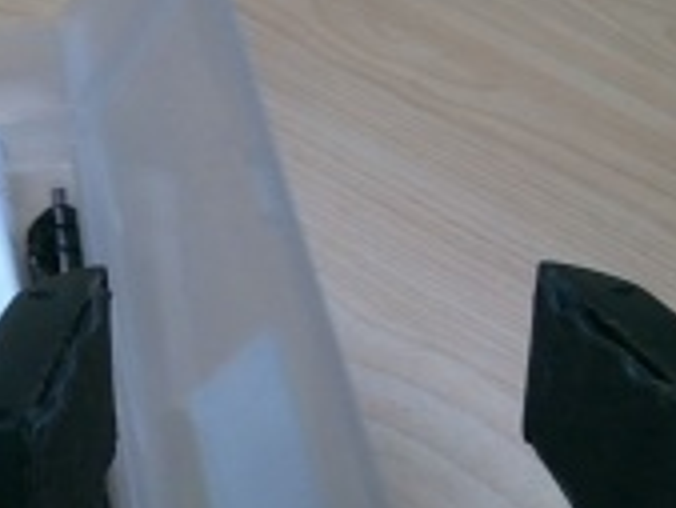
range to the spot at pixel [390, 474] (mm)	220
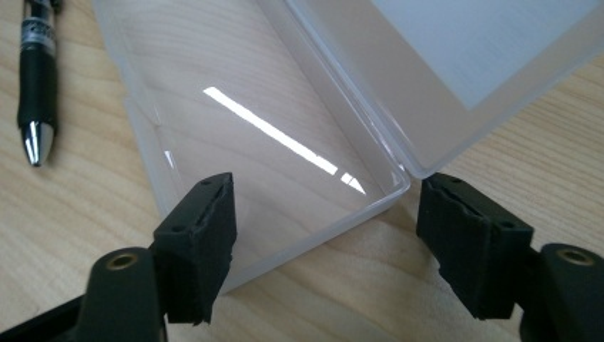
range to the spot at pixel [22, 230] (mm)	109
